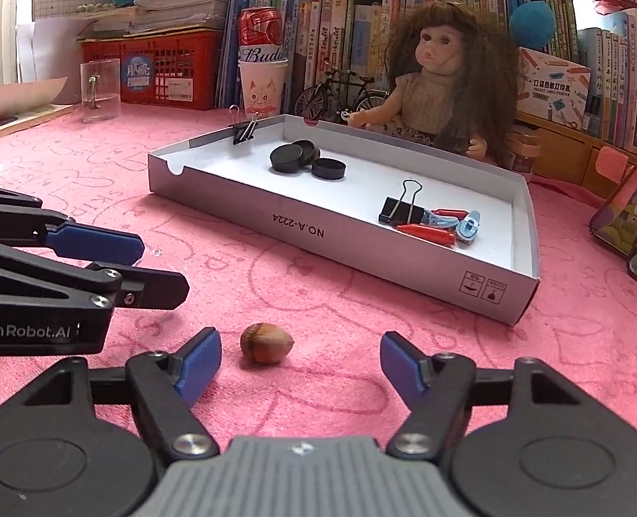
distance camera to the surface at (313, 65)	56.9 centimeters.
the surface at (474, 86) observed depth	38.9 centimeters.
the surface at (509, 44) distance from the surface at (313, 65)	31.6 centimeters.
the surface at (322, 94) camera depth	56.6 centimeters.
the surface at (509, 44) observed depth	38.6 centimeters.
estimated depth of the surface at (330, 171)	35.6 centimeters.
